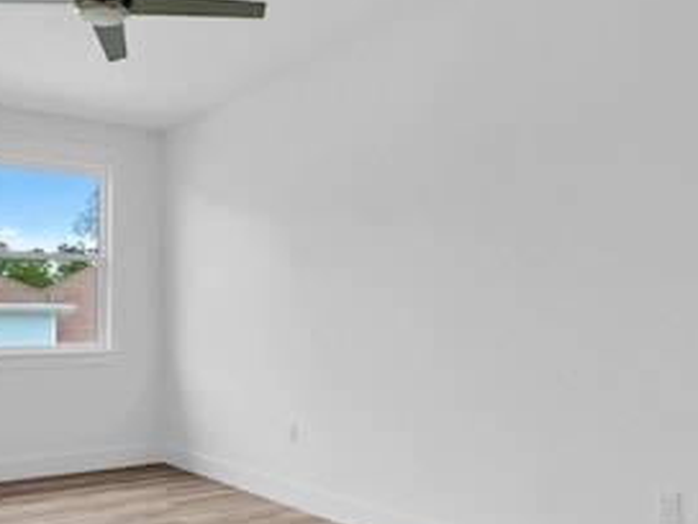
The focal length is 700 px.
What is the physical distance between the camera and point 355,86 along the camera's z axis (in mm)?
4087

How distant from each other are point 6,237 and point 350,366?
8.70ft

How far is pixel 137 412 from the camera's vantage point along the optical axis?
5138 millimetres

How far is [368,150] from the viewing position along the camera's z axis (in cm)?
398

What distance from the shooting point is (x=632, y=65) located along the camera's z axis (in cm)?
305

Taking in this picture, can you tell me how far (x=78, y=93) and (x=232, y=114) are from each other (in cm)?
104

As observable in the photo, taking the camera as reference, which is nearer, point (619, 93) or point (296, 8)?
point (619, 93)

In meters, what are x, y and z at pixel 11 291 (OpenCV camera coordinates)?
(-2.41, 0.19, 4.66)

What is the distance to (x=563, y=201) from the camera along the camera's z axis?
3.18 metres

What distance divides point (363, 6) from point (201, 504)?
2.83 metres

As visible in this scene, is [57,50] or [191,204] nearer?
[57,50]

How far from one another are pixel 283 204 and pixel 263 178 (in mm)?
291

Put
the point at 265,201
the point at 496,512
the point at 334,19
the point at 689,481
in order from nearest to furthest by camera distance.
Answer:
1. the point at 689,481
2. the point at 496,512
3. the point at 334,19
4. the point at 265,201

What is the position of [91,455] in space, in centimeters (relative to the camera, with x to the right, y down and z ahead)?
(-190, 142, 479)

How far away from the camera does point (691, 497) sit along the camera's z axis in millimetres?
2704

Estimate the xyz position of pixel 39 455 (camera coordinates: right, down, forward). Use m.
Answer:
(-2.19, 1.37, 4.53)

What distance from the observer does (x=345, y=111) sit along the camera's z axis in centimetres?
413

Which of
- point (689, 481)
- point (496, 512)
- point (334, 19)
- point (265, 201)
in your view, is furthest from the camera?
point (265, 201)

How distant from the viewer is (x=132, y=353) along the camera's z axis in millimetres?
5180

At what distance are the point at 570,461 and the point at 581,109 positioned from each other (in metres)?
1.40

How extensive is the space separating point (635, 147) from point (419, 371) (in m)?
1.30

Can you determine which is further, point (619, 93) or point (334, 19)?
point (334, 19)

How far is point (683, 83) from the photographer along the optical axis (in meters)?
2.91
